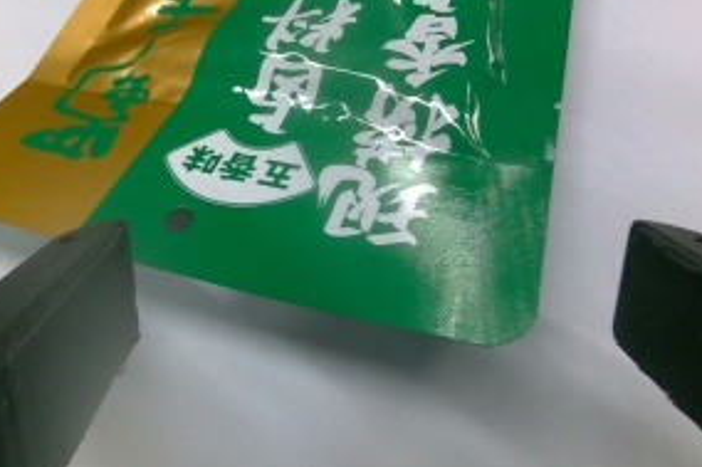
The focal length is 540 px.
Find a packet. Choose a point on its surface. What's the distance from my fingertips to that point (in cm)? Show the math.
Where the fingertips would meet: pixel (367, 238), depth ≈ 11.2 cm
Packet: pixel (285, 102), depth ≈ 15.6 cm
Forward = object depth − fingertip depth = 15.6 − 11.2 = 4.4 cm
Right of the fingertips ≈ -2.0 cm
Down from the fingertips ≈ -3.7 cm
Straight-line distance = √(forward² + right² + down²) = √(4.4² + (-2.0)² + (-3.7)²) = 6.1 cm
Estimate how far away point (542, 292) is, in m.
0.129
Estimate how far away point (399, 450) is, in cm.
11.8
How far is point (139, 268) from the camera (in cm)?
14.6
